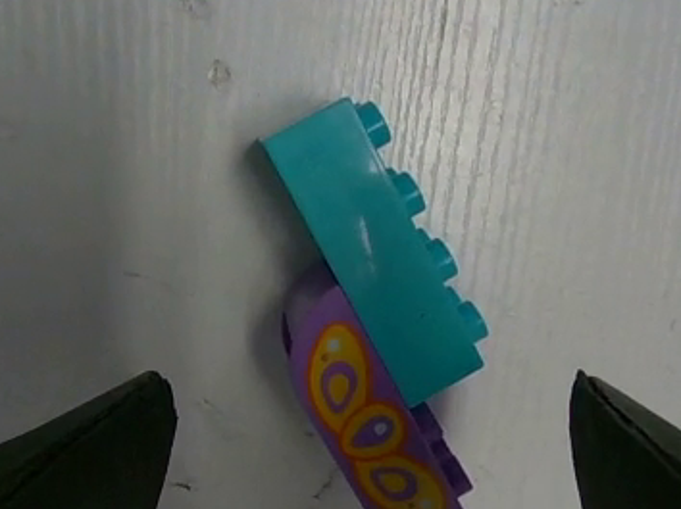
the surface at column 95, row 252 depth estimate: 0.178 m
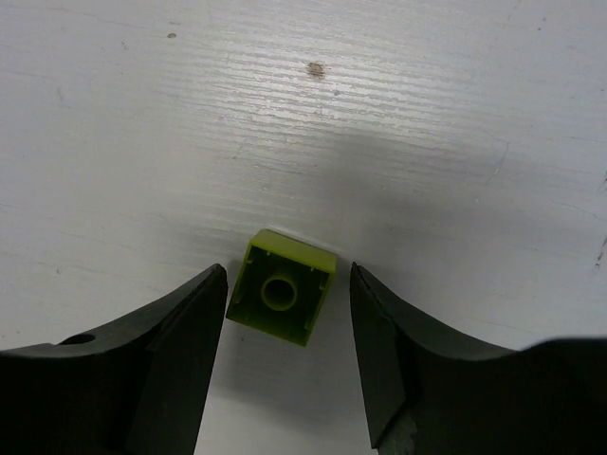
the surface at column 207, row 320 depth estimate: 0.121 m
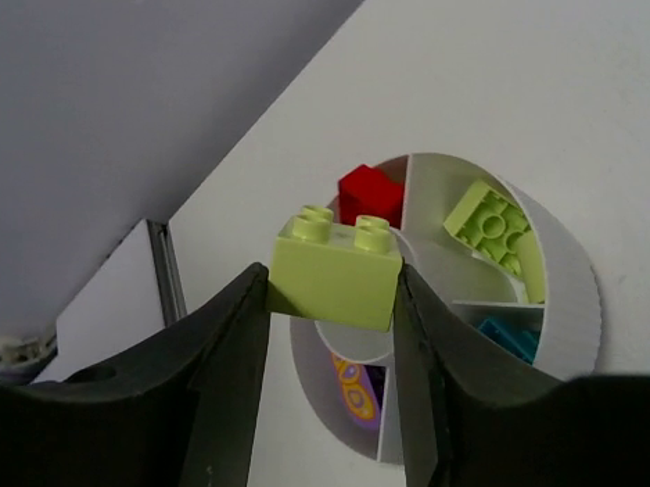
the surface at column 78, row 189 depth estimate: 0.590 m
